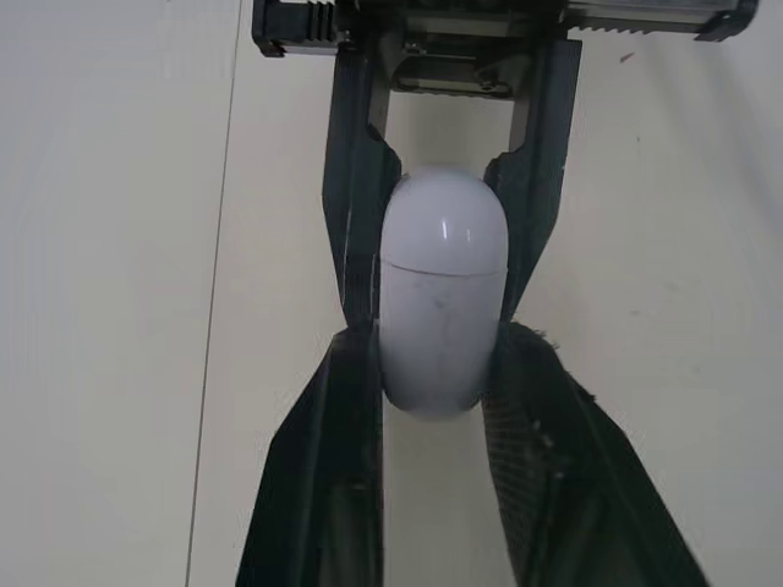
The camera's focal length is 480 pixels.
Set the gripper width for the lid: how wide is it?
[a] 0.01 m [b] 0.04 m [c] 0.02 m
c
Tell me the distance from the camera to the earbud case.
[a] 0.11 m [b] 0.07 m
b
